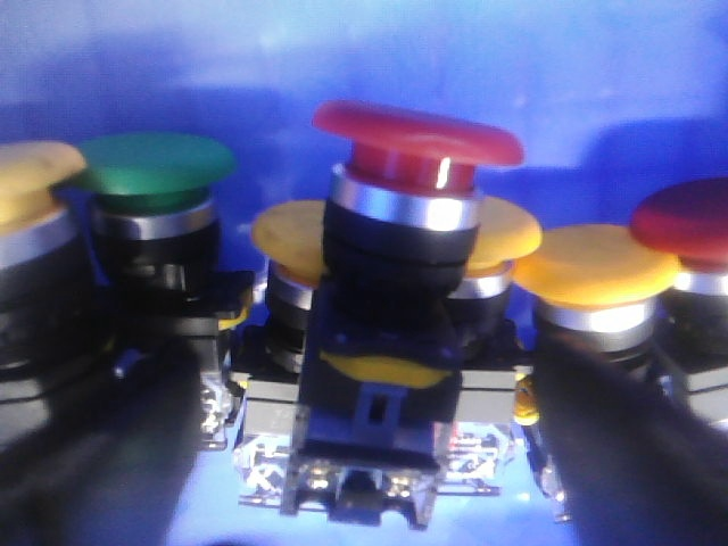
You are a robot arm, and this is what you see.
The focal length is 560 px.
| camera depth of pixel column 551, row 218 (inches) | 5.9 |
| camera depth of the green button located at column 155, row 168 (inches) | 4.5 |
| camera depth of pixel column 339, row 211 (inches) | 3.7 |
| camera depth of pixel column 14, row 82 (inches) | 5.4 |
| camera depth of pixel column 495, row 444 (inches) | 5.7 |
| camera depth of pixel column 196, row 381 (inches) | 4.2 |
